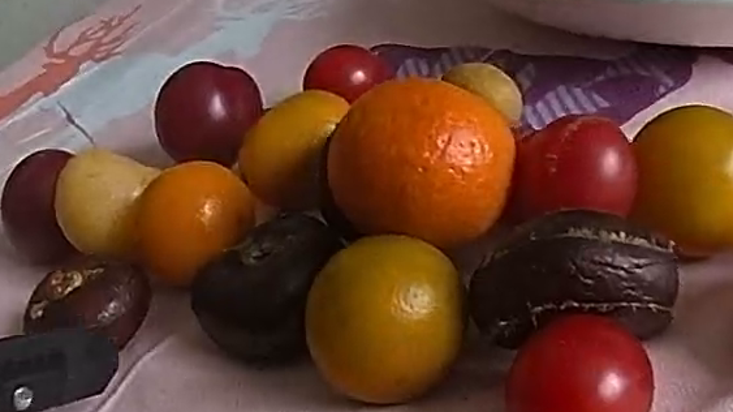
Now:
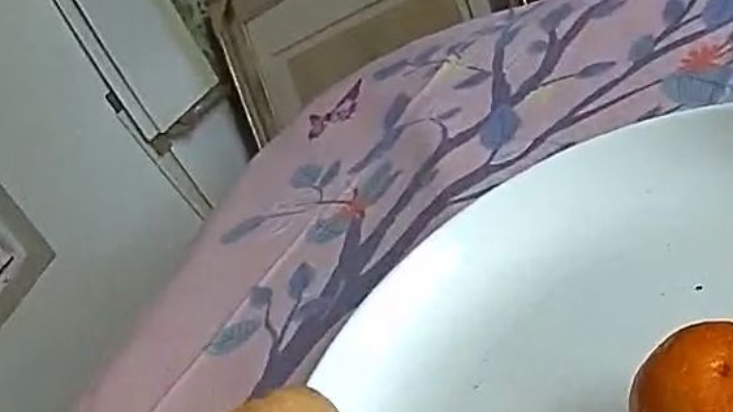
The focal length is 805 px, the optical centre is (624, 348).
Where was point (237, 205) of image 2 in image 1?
out of view
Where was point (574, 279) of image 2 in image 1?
out of view
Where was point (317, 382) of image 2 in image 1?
out of view
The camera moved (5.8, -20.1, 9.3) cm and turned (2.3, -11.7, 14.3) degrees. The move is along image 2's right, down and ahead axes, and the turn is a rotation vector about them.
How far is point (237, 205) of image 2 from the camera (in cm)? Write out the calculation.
In image 1: out of view, so can't triangulate
Depth ≈ 55.3 cm
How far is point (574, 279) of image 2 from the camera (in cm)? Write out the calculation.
In image 1: out of view, so can't triangulate
Depth ≈ 30.6 cm
